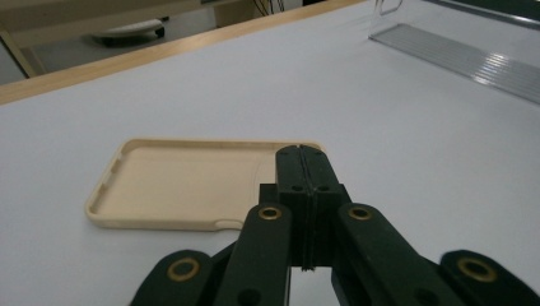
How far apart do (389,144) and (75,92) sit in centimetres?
33.1

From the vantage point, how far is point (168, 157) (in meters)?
0.233

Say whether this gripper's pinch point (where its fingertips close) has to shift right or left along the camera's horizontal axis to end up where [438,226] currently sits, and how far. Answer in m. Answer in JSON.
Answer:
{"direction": "right", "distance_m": 0.105}

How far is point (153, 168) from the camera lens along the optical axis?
224 mm

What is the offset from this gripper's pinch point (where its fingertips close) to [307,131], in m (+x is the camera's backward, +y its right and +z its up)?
(-0.144, 0.024, 0.027)

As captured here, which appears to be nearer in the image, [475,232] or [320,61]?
[475,232]

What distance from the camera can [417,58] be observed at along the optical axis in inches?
14.45

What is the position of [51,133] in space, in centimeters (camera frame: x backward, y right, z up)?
(-25.5, -20.4, 1.8)

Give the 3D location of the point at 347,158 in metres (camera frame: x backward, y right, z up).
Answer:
(-0.233, 0.064, -0.005)

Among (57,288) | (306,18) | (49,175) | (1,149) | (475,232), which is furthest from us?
(306,18)

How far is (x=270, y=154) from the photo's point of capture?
236mm

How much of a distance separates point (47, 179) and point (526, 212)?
359 mm

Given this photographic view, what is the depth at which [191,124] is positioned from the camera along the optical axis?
0.870 ft

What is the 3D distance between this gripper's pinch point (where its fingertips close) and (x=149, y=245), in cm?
12.0

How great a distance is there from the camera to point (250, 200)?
0.201 meters

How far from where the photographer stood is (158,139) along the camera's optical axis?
0.777ft

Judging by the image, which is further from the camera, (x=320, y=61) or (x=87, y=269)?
(x=320, y=61)

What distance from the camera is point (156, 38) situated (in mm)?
1866

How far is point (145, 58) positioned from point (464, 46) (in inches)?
17.94

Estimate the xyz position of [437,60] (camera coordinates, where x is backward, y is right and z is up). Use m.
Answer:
(-0.357, 0.217, 0.120)

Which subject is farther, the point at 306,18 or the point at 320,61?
the point at 306,18

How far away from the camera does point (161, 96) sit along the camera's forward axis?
299 mm

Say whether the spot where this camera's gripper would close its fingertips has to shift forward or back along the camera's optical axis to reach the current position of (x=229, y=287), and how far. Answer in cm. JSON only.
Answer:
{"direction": "back", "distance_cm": 6.4}

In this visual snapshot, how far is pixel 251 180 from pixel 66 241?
0.422ft

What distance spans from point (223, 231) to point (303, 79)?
20.9cm

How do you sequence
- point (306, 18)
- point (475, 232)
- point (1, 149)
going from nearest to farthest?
point (475, 232) < point (1, 149) < point (306, 18)

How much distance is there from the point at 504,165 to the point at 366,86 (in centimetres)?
15.1
